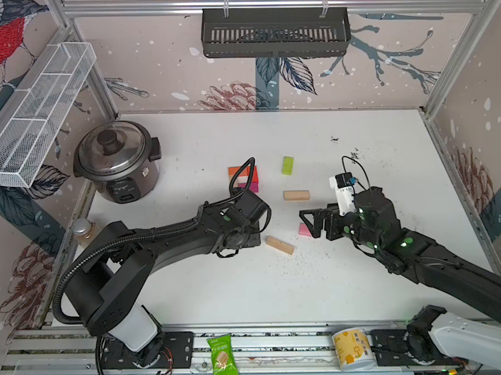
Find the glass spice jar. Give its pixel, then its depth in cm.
(81, 226), 84.0 cm
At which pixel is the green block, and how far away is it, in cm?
(288, 162), 109.0 cm
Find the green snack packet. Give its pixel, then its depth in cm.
(221, 346), 73.9 cm
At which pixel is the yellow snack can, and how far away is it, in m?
(354, 350), 0.687 m
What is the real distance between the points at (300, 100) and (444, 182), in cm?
54.8
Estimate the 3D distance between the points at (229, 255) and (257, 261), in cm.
19.3
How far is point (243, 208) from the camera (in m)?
0.708
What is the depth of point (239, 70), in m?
1.148
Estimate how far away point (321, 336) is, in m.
0.782
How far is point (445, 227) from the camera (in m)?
0.939
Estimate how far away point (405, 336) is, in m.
0.750
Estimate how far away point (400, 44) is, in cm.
107.4
